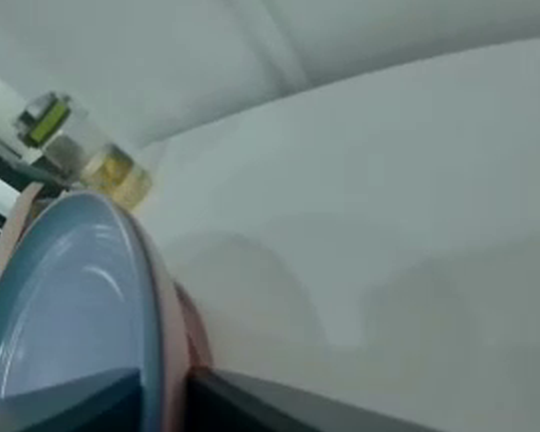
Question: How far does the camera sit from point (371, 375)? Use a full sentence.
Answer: Point (371, 375) lies at roughly 150 millimeters from the camera.

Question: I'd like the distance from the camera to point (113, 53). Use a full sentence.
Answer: From the viewpoint of this photo, point (113, 53) is 324 millimeters away.

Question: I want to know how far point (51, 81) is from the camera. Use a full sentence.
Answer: The distance between the lens and point (51, 81) is 342 millimeters.

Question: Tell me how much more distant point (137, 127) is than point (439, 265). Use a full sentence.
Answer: Point (137, 127) is more remote from the camera than point (439, 265) by 261 millimeters.

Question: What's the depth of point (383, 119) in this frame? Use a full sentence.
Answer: Point (383, 119) is at a depth of 248 millimeters.

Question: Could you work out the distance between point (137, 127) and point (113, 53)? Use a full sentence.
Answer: Going straight from point (137, 127) to point (113, 53) covers 128 millimeters.

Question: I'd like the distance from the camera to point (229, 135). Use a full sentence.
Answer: The camera is separated from point (229, 135) by 343 millimeters.

